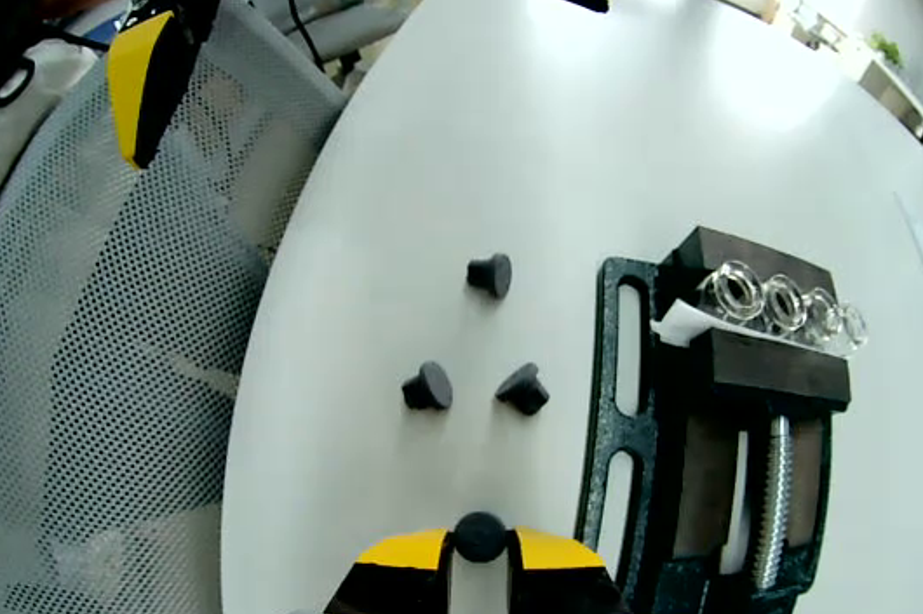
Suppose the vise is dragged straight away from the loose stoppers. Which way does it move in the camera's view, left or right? right
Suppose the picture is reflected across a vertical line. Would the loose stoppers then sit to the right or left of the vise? right
